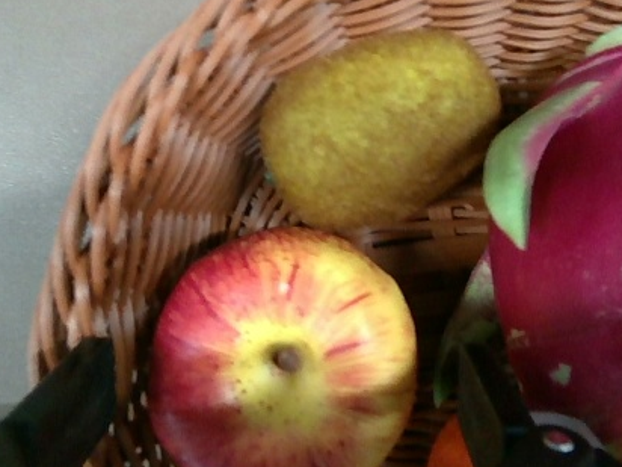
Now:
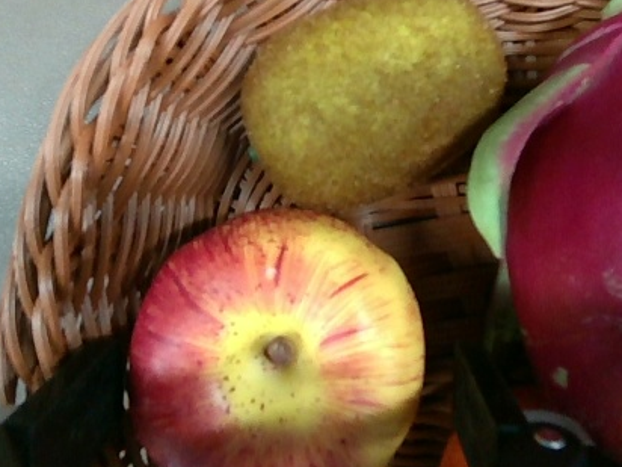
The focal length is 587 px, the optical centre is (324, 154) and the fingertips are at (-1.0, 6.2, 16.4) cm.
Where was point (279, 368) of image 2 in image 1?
[286, 374]
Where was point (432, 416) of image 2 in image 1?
[422, 423]
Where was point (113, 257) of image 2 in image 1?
[139, 268]
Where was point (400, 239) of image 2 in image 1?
[398, 258]
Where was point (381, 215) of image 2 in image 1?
[381, 235]
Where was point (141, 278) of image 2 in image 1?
[161, 287]
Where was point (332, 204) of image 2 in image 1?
[340, 226]
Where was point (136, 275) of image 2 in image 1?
[157, 284]
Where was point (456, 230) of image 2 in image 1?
[449, 251]
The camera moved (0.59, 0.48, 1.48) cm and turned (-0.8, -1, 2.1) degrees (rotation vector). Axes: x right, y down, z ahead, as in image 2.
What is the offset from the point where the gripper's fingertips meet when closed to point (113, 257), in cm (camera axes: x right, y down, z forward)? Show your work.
Same point in image 1: (139, 268)
Lens distortion: small
Corrected for the turn = (139, 268) rotated by (0.8, 1, -2.1) degrees = (155, 265)
Disparity in x = 155 − 113 = 42 px
Pixels from centre = 155 − 324 = -169 px
Depth = (focal length × move right − pixels from centre × move ahead) / disparity = (587 × 0.59 − (-169) × 1.48) / 42 = (346.33 − (-250.12)) / 42 = 596.45 / 42 = 14.2 cm
Right of the camera = (x − centre x) × depth / focal length = (113 − 324) × 14.2 / 587 = -5.1 cm
Down from the camera = (y − centre y) × depth / focal length = (257 − 154) × 14.2 / 587 = 2.5 cm
Offset = (right, down, depth) − fingertips = (-5.1, 2.5, 14.2) − (-1.0, 6.2, 16.4) = (-4.1, -3.7, -2.2) cm
If I closed now, would that point be between the fingertips? no
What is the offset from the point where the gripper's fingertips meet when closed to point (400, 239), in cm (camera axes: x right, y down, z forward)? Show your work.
Same point in image 1: (398, 258)
Lens distortion: small
Corrected for the turn = (398, 258) rotated by (0.8, 1, -2.1) degrees = (412, 247)
Disparity in x = 412 − 400 = 12 px
Pixels from centre = 412 − 324 = 88 px
Depth = (focal length × move right − pixels from centre × move ahead) / disparity = (587 × 0.59 − 88 × 1.48) / 12 = (346.33 − 130.24) / 12 = 216.09 / 12 = 18.0 cm
Right of the camera = (x − centre x) × depth / focal length = (400 − 324) × 18.0 / 587 = 2.3 cm
Down from the camera = (y − centre y) × depth / focal length = (239 − 154) × 18.0 / 587 = 2.6 cm
Offset = (right, down, depth) − fingertips = (2.3, 2.6, 18.0) − (-1.0, 6.2, 16.4) = (3.3, -3.6, 1.6) cm
If I closed now, would that point be between the fingertips? no
